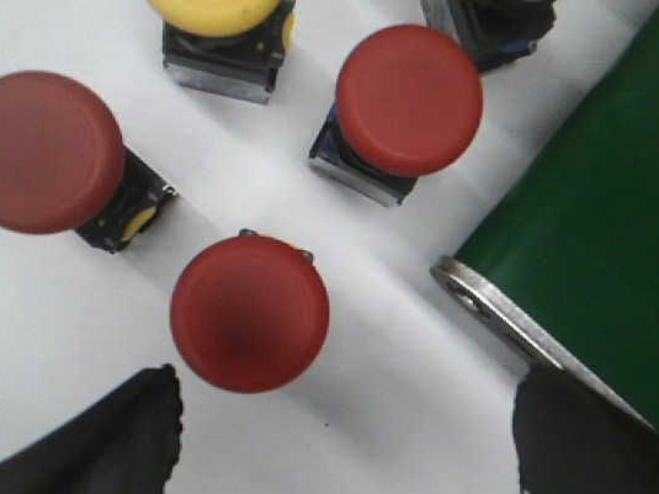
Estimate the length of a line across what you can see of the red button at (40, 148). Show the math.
Actual size ≈ 3.8 cm
Opposite edges: (40, 72), (40, 233)
Size in the image = 233 - 72 = 161 px
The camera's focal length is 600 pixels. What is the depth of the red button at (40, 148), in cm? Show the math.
Distance = focal length * actual size / size in the image = 600 * 3.8 / 161 = 14.2 cm
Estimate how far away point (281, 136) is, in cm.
22.2
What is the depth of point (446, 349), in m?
0.23
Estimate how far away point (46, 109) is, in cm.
14.1
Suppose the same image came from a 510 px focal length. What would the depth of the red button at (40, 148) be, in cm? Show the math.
Distance = focal length * actual size / size in the image = 510 * 3.8 / 161 = 12.0 cm
